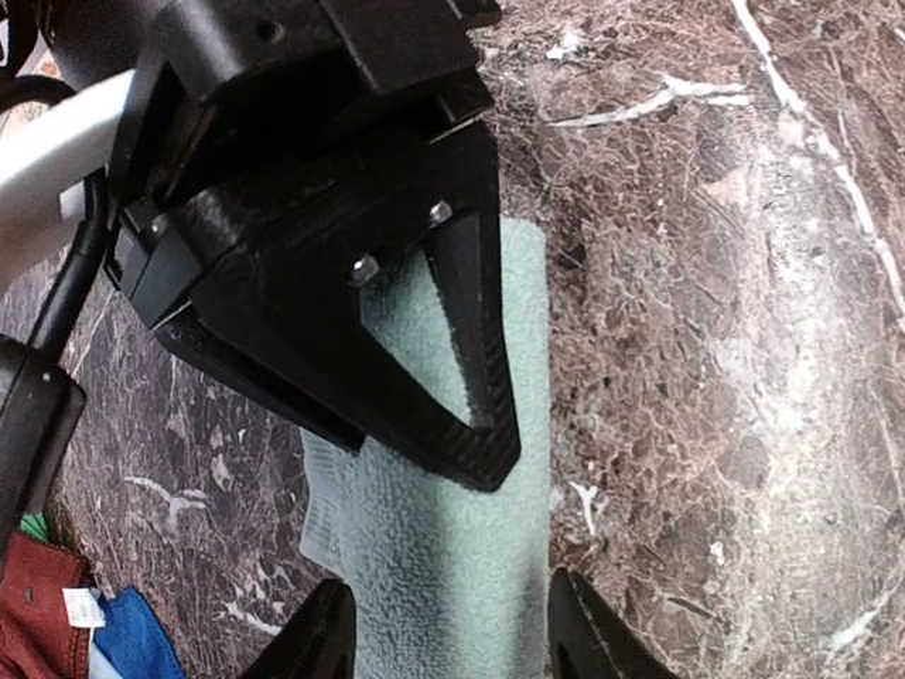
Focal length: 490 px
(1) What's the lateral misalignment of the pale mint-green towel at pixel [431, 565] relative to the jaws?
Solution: left: 0.5cm
